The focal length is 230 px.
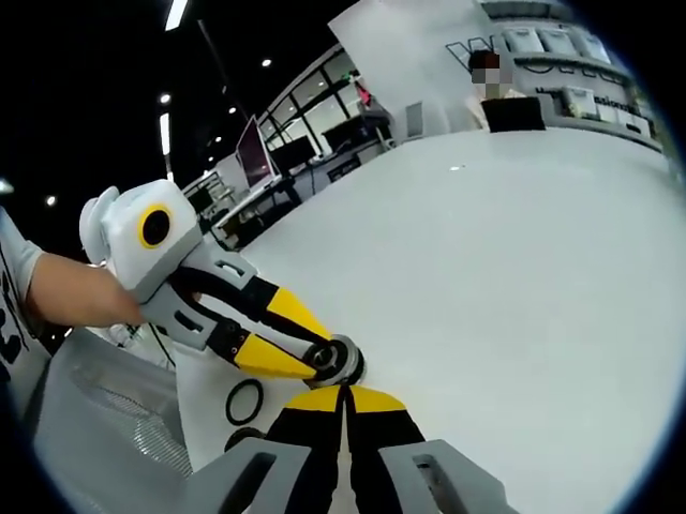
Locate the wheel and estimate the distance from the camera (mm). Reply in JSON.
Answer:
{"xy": [341, 361], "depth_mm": 130}

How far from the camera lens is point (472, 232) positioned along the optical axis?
0.202 metres

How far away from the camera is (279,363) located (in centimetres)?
11.9

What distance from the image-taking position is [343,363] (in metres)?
0.129

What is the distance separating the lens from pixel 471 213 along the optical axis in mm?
231

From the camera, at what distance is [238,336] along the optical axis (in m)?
0.122

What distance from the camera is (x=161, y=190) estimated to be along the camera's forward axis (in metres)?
0.091

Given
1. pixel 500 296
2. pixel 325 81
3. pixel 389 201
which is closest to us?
pixel 500 296

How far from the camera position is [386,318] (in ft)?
0.555

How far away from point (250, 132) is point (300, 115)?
362.0cm

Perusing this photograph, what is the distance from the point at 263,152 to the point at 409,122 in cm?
187.1

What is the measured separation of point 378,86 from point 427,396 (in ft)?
8.731

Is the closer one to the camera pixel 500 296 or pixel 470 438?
pixel 470 438

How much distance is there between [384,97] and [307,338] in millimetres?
2577

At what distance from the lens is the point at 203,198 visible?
2.779m

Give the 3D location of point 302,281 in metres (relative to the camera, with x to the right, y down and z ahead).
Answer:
(-0.052, 0.009, 0.278)

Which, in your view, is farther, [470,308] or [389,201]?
[389,201]

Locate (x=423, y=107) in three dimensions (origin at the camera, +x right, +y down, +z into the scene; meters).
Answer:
(0.740, -1.561, 1.613)
